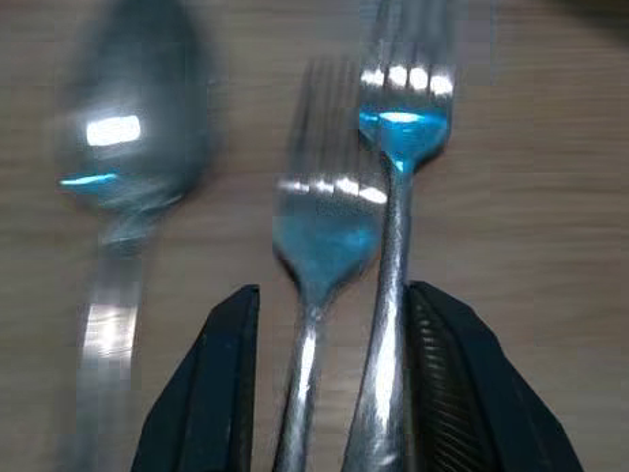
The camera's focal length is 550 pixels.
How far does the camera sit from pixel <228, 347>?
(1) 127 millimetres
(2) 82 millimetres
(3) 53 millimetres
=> (2) 82 millimetres
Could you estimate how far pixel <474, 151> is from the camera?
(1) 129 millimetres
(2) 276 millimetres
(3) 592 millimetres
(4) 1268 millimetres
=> (1) 129 millimetres
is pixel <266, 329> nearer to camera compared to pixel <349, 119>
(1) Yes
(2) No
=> (1) Yes
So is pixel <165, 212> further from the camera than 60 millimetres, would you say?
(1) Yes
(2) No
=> (1) Yes
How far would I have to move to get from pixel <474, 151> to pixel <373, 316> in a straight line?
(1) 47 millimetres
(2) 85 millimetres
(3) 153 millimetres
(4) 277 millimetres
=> (1) 47 millimetres
